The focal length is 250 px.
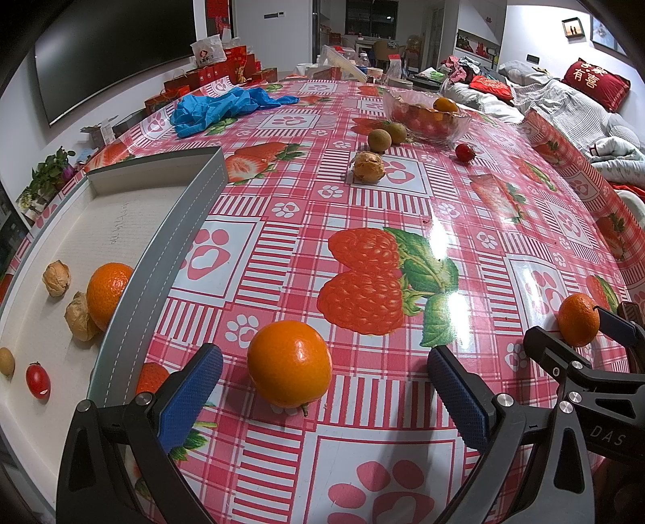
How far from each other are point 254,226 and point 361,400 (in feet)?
0.425

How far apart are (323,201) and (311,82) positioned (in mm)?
489

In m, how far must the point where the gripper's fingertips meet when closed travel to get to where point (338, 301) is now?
0.022

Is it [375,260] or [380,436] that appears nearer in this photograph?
[380,436]

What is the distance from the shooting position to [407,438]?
91 millimetres

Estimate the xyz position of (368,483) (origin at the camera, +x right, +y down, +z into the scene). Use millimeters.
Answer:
(19, 90, 79)

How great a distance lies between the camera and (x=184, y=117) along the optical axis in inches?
12.36

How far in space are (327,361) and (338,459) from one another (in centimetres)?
4.7

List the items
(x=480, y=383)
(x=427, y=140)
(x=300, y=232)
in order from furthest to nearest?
1. (x=427, y=140)
2. (x=300, y=232)
3. (x=480, y=383)

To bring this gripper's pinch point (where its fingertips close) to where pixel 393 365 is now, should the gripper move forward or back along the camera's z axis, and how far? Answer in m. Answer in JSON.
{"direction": "back", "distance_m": 0.018}

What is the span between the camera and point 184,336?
4.67 inches

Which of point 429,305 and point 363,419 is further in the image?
point 429,305

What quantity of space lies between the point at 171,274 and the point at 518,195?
342 mm

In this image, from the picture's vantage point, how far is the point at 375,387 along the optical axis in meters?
0.106

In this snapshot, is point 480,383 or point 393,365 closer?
point 480,383

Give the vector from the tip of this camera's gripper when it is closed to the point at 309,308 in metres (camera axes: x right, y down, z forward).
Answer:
(-0.007, -0.018, 0.001)

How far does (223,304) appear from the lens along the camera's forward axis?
0.131 meters

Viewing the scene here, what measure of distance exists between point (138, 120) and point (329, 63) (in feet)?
5.220

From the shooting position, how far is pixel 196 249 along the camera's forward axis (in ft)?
0.509

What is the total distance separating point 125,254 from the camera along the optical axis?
0.486ft

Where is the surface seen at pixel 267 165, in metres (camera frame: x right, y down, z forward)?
(-0.055, -0.107, 0.220)

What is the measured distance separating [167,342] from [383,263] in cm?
13.6

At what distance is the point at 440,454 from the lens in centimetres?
8.4

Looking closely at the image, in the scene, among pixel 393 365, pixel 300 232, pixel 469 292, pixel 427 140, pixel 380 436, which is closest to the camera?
pixel 380 436

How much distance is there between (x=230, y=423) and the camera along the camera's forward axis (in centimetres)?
9.4

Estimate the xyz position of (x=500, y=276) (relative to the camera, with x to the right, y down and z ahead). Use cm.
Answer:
(12.4, 0.1, 14.4)

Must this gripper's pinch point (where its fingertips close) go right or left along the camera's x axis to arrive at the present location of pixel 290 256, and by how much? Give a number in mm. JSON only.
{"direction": "left", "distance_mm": 21}
